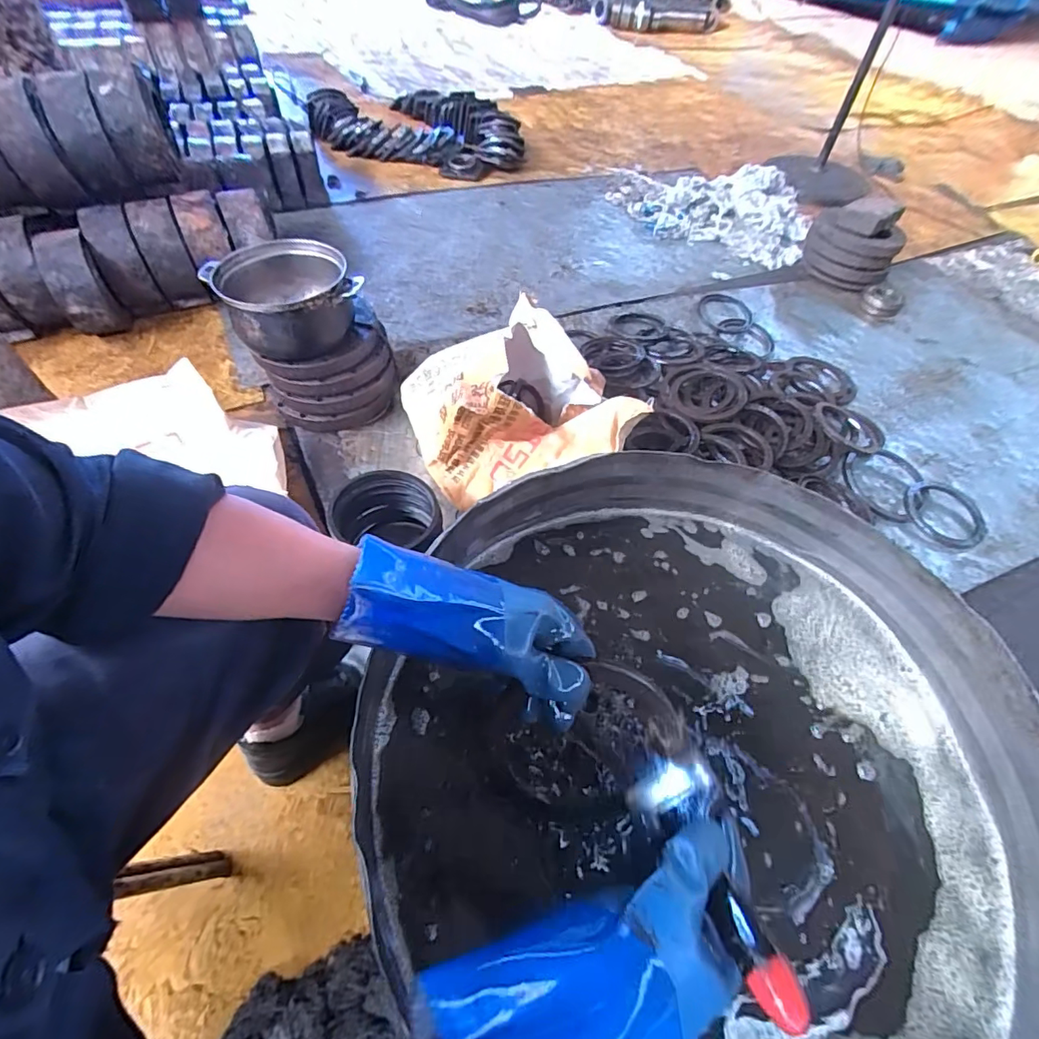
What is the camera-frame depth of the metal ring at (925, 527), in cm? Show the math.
Edges: (905, 491), (983, 539)
True span across the line of sight ~ 17.8 cm
Apparent span = sqrt((983 - 905)**2 + (539 - 491)**2) = 92 px
Focal length ~ 510 px
Distance = focal length * true span / apparent span = 510 * 17.8 / 92 = 98.7 cm
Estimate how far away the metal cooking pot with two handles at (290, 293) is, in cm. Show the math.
Edges: (198, 278), (364, 278)
True span across the line of sight ~ 29.8 cm
Apparent span = 364 - 198 = 166 px
Distance = focal length * true span / apparent span = 510 * 29.8 / 166 = 91.6 cm
